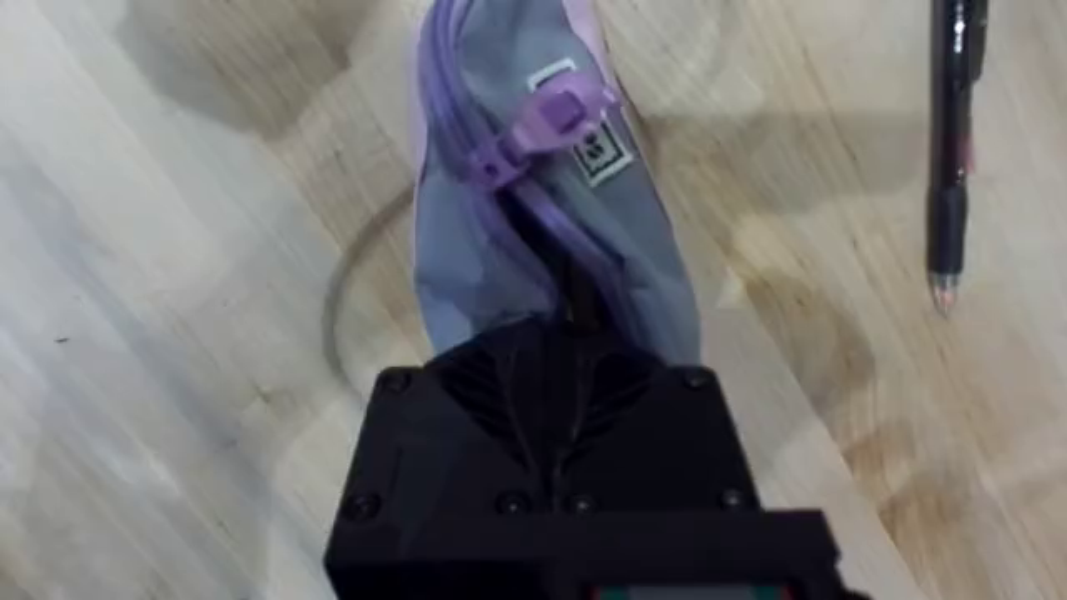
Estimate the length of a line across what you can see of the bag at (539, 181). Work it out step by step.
Physical size ~ 7.4 cm
Opposite edges: (419, 181), (651, 181)
Size in the image = 651 - 419 = 232 px
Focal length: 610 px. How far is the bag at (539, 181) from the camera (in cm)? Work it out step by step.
Depth = focal length * physical size / size in the image = 610 * 7.4 / 232 = 19.5 cm
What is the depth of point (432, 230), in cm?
19.5
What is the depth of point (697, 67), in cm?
23.9
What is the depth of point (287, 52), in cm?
24.7
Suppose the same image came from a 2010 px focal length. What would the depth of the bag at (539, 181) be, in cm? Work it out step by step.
Depth = focal length * physical size / size in the image = 2010 * 7.4 / 232 = 64.1 cm
